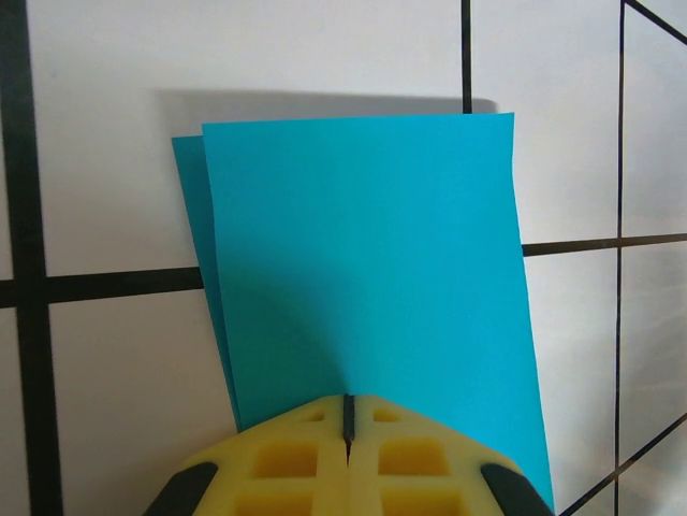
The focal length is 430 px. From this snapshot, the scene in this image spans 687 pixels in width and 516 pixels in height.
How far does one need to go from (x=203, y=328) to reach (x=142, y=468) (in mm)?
23

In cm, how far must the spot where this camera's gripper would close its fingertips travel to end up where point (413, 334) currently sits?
2.3

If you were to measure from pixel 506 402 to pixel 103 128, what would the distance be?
11.6cm

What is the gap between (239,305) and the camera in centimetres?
7.1

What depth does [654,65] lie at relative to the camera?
0.170 m

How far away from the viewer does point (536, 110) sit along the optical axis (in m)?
0.123

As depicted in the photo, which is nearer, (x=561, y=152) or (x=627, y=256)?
(x=561, y=152)

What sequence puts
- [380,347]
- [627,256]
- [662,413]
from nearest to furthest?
[380,347] < [627,256] < [662,413]

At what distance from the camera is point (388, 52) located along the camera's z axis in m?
0.090

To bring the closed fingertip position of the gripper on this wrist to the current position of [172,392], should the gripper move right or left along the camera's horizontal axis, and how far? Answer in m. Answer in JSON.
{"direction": "left", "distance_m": 0.029}

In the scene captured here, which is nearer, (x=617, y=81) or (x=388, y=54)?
(x=388, y=54)

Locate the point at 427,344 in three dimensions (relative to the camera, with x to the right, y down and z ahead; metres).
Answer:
(0.020, 0.019, 0.098)

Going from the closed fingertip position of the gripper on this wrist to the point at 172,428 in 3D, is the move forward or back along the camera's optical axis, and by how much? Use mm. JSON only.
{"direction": "back", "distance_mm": 25}

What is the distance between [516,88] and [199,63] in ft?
0.290

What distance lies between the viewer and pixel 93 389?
62 mm

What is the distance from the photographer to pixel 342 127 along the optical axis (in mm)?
79

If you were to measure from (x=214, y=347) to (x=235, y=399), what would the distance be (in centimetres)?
1.0

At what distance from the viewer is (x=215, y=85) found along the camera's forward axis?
70mm

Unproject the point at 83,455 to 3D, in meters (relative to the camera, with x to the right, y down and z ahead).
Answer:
(-0.038, 0.028, 0.061)

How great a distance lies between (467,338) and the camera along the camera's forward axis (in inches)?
4.18

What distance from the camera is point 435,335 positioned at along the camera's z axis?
0.099 meters

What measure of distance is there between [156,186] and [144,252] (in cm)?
1.0

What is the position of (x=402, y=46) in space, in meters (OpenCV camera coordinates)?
(0.013, -0.047, 0.092)

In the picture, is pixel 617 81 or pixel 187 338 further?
pixel 617 81

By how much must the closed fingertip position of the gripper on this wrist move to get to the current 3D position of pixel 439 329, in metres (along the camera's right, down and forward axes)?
(0.022, -0.018, 0.006)

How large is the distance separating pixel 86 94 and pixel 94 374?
0.132 ft

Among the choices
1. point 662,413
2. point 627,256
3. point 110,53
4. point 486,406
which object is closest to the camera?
point 110,53
